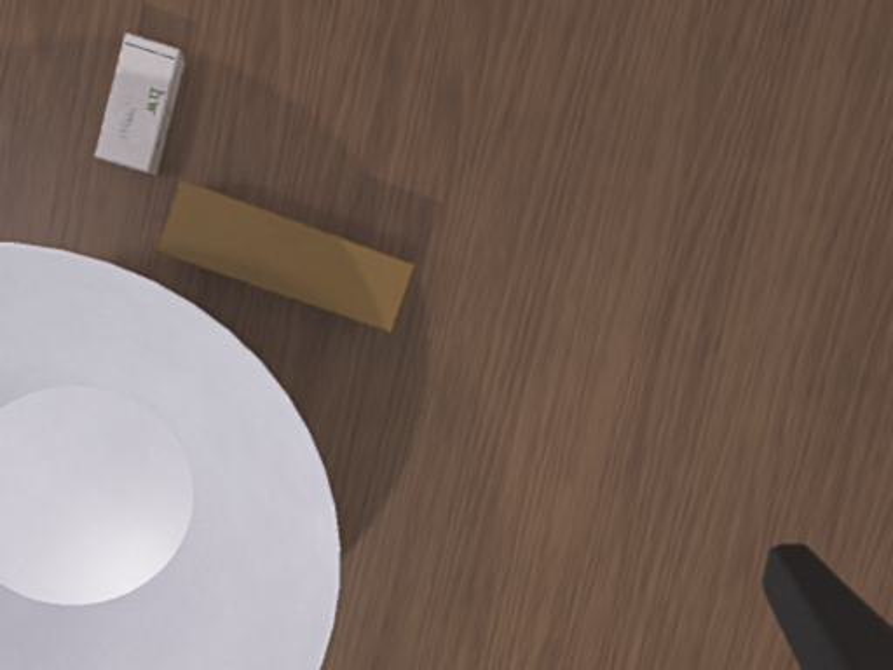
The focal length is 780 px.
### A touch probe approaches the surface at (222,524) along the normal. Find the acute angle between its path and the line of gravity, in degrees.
51

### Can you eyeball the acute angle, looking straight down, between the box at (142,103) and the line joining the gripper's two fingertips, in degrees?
74

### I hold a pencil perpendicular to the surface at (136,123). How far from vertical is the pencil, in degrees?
0

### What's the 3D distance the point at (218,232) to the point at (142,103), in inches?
2.5

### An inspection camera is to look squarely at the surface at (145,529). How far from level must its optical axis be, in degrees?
90

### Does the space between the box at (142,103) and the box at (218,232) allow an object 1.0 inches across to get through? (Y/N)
N

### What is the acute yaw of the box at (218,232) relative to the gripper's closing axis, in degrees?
20

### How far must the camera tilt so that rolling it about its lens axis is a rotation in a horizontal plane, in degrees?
12

